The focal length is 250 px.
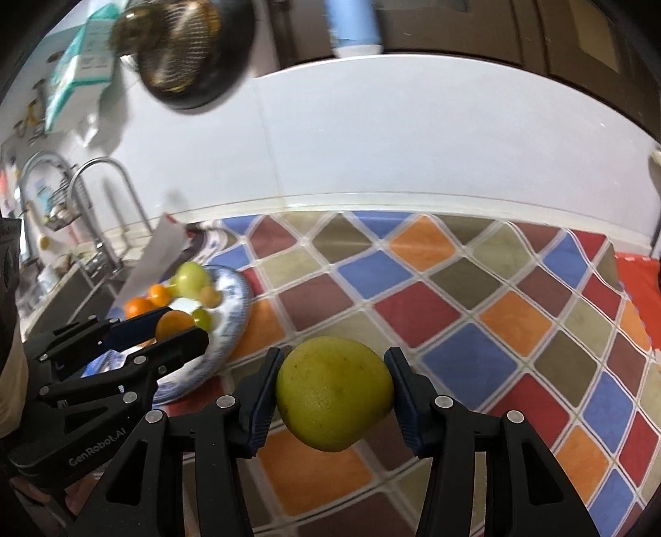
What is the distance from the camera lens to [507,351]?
0.186 m

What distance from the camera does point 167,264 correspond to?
37.6 cm

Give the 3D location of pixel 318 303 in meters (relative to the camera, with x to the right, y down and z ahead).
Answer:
(-0.016, 0.021, 0.268)

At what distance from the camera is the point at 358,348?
9.7cm

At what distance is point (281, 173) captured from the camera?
0.337 meters

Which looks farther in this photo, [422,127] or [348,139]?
[348,139]

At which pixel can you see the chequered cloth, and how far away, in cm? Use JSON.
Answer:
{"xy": [474, 330], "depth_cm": 21.1}

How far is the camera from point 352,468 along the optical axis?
5.60 inches

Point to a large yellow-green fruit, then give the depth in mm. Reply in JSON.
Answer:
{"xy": [334, 392], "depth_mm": 82}

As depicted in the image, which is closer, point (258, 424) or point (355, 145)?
point (258, 424)

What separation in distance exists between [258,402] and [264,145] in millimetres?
338

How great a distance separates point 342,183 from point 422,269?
157 mm

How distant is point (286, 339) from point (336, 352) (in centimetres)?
15.4

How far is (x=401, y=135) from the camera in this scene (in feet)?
0.863

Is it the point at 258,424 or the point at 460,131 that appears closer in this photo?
the point at 258,424

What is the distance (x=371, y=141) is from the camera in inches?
10.93

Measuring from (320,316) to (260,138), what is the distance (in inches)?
10.10

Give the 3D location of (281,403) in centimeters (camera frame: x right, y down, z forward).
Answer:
(-2.0, 4.5, 8.8)

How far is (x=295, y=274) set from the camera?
31.4 centimetres
